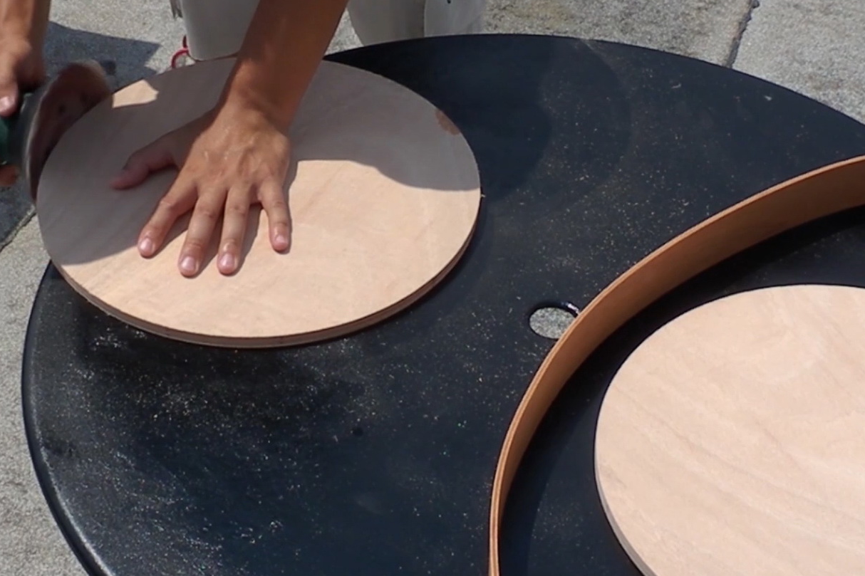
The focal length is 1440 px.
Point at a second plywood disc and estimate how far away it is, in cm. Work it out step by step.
Location: (338, 211)
Edges: (42, 227), (477, 199)
Size in the image = √((477 - 42)² + (227 - 199)²) = 436 px
Real size ≈ 36.0 cm
Distance from the camera = focal length × real size / size in the image = 1440 × 36.0 / 436 = 118.9 cm
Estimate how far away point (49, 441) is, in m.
1.056
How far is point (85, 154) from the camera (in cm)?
124.2
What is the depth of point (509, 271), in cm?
119.2
